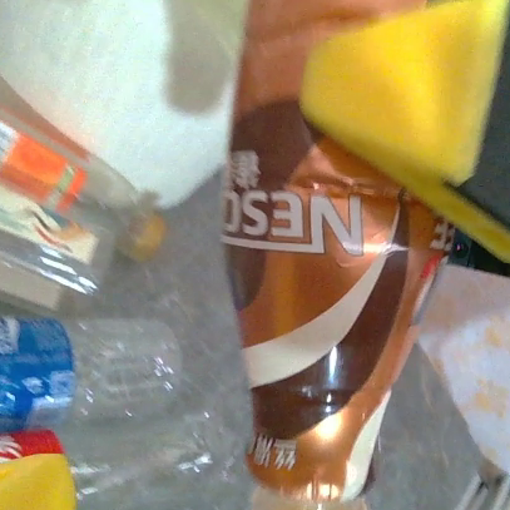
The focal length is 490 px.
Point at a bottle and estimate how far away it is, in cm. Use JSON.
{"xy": [8, 374], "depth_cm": 24.2}
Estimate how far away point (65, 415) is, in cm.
26.6
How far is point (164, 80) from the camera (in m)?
0.320
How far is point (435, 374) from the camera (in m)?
0.690
